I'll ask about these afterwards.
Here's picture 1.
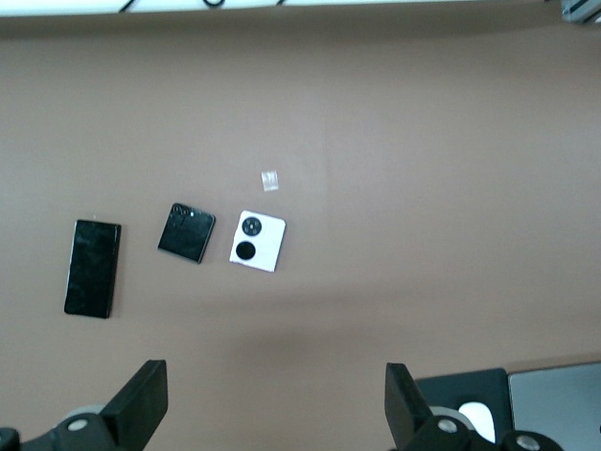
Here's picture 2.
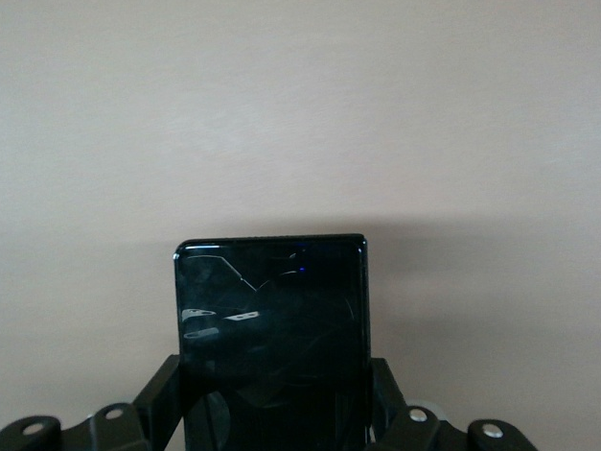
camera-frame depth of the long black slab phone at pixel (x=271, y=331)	134 millimeters
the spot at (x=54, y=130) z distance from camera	204 millimeters
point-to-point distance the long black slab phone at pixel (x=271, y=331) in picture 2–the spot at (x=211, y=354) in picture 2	24 millimeters
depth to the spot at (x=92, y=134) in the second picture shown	204 millimeters
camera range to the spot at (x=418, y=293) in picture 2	208 millimeters
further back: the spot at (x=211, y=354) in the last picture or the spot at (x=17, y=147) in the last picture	The spot at (x=17, y=147) in the last picture
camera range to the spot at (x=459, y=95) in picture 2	196 millimeters
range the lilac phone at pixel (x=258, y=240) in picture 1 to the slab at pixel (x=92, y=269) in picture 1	277 millimeters
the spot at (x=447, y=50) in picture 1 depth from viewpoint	605 millimeters
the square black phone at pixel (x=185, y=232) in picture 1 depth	598 millimeters
